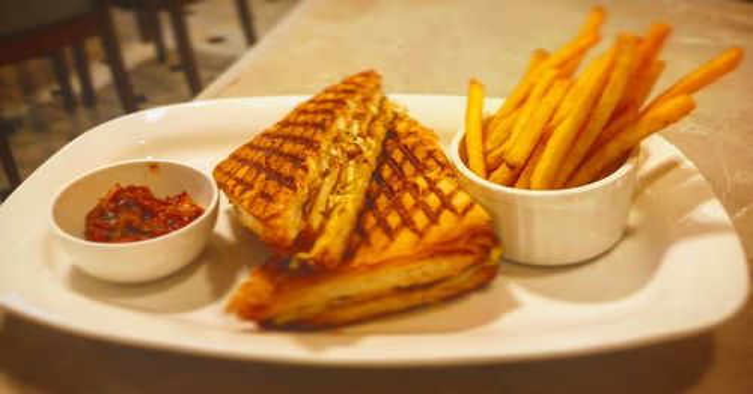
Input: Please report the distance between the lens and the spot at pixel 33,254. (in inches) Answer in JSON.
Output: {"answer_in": 18}
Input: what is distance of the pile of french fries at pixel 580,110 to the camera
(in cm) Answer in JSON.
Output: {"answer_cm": 45}
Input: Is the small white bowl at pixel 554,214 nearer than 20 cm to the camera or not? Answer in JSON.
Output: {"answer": false}
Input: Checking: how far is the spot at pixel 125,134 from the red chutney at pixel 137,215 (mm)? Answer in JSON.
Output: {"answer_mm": 118}
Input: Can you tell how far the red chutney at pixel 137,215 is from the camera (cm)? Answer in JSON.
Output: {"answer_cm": 48}
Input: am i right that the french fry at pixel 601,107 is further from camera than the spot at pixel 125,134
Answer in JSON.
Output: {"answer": false}
